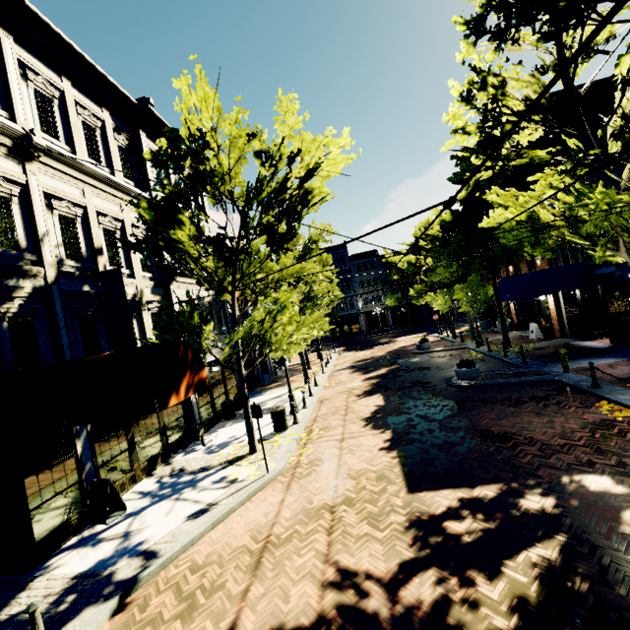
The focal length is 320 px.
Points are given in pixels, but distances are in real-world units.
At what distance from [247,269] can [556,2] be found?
1150cm

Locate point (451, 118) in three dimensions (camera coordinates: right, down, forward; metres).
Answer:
(4.72, -6.80, 10.91)

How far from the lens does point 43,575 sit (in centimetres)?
646

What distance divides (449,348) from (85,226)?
21.6 m

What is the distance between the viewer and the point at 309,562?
5609 millimetres

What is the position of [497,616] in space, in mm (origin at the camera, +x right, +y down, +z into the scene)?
(2371, 3917, 4090)

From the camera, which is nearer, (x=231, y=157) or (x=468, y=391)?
(x=231, y=157)

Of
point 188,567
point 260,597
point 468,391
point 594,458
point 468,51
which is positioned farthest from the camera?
point 468,391

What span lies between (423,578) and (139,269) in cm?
1235

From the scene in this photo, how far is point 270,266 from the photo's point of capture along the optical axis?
12086mm

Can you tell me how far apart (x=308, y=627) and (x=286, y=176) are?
9.85m

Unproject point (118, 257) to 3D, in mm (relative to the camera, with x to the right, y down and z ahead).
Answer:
(-7009, -2055, 11242)

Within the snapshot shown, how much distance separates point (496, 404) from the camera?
11.1 metres

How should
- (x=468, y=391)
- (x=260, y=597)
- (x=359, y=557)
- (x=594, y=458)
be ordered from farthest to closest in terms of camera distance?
(x=468, y=391)
(x=594, y=458)
(x=359, y=557)
(x=260, y=597)

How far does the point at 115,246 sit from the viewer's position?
11.2 m

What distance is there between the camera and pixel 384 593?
4738 mm

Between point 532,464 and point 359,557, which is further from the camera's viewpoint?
point 532,464

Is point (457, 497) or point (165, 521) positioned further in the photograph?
point (165, 521)

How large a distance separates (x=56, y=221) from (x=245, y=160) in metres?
5.70

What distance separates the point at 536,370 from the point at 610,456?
7403 mm

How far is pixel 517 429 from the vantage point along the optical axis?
8.98 meters

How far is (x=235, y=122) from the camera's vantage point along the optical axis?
8.98 meters

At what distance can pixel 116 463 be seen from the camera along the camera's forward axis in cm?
949
